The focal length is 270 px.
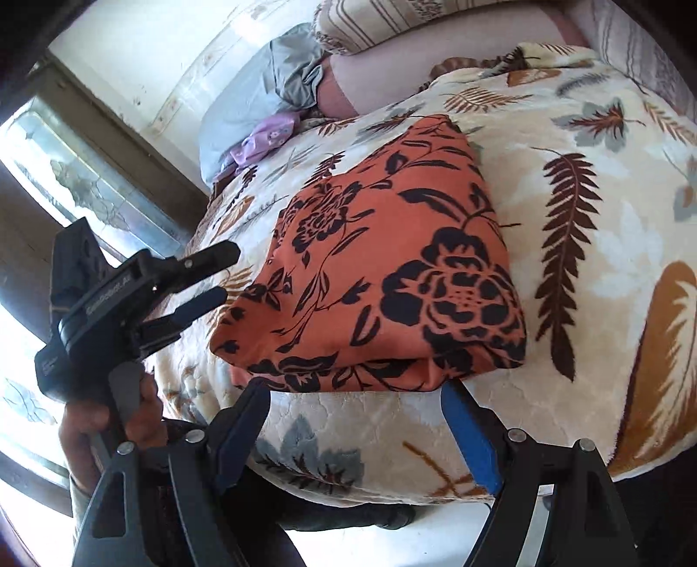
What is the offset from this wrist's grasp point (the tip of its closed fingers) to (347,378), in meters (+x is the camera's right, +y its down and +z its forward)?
(-0.004, 0.009, 0.036)

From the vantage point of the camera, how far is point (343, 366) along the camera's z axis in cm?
14.9

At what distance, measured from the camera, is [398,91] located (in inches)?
19.77

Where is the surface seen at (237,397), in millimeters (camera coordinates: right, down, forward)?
(-121, 96, 252)

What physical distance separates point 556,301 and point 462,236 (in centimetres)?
7.9

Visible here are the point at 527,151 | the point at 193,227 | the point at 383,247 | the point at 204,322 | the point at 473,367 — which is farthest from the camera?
the point at 193,227

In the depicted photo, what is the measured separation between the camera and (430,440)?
14.3 cm

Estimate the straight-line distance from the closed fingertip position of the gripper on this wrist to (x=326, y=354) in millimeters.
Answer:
26

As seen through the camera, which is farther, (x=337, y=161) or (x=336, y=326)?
(x=337, y=161)

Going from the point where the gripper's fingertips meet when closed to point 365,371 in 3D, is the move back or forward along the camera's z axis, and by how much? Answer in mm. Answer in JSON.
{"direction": "forward", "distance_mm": 28}

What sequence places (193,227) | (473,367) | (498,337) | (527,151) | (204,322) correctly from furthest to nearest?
(193,227), (204,322), (527,151), (473,367), (498,337)

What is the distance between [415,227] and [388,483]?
16.3 cm

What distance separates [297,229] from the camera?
0.806 ft

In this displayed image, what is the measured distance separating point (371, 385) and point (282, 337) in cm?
6.8

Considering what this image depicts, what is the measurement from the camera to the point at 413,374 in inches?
5.72

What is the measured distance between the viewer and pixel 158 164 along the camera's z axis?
92.6 centimetres

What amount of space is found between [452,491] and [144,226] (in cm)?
137.6

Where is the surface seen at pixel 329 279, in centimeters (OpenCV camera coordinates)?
(-1.5, -1.7, 17.3)

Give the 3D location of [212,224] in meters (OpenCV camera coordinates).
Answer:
(-0.420, -0.244, 0.695)

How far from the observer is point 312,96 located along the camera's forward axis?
23.03 inches

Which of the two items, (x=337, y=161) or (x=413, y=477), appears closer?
(x=413, y=477)

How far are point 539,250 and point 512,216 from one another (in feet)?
0.143

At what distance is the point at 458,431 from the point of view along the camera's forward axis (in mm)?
92

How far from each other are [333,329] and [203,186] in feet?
4.636

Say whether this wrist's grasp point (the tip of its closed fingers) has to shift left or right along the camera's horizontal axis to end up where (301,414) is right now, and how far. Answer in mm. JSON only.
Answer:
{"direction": "left", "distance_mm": 42}

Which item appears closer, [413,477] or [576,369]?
[576,369]

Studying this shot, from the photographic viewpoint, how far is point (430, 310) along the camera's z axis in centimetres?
11.6
